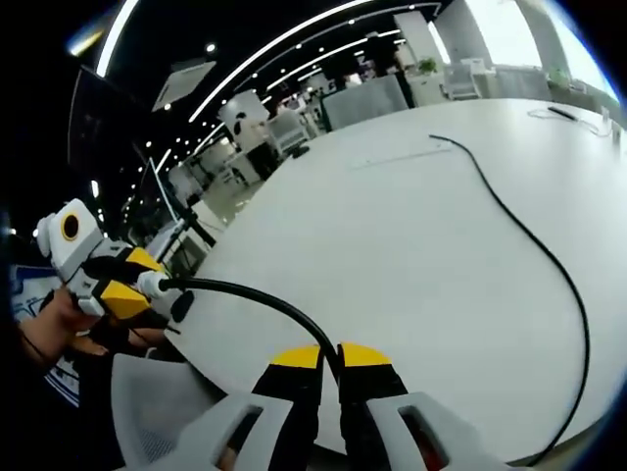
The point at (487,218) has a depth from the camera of 0.232 m.
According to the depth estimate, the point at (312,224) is 0.441 m from the camera.
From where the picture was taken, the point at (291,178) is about 0.756 m away.
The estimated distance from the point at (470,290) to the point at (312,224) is 0.331 m.
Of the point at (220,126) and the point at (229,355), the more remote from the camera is the point at (220,126).
